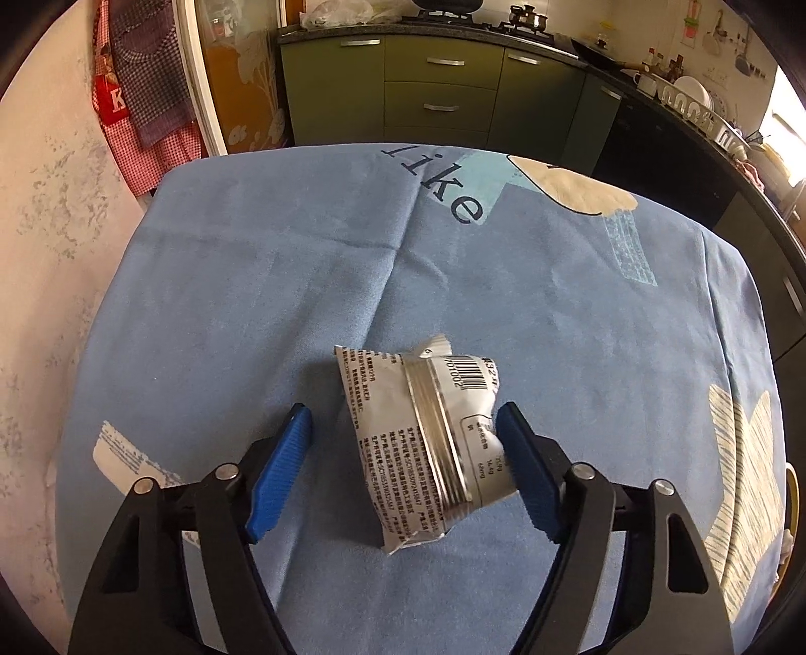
- How far off is the packet from whoever took this picture? A rough figure will do.
- Depth: 9 cm.
- Looking at the picture, what's the actual width of the packet? A rough figure will do.
- 5 cm, roughly.
- the depth at the tablecloth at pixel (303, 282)? A rough figure will do.
- I'd say 15 cm.
